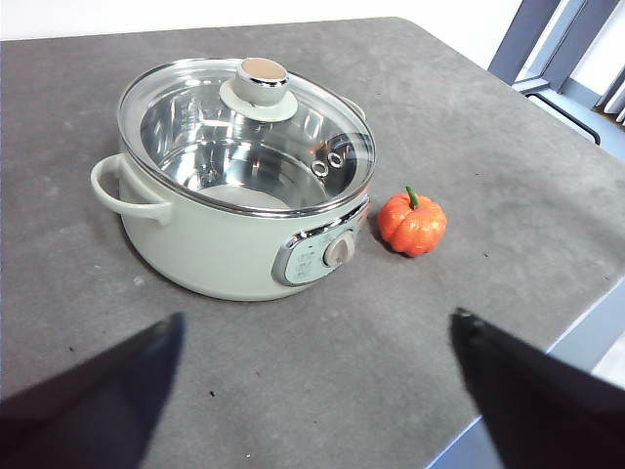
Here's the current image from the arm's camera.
(1) By how much, and which way, is the pot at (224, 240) off to the side of the gripper?
Solution: 7.8 cm to the left.
(2) Give me the range from the camera to the pot.
Solution: Around 36.3 cm.
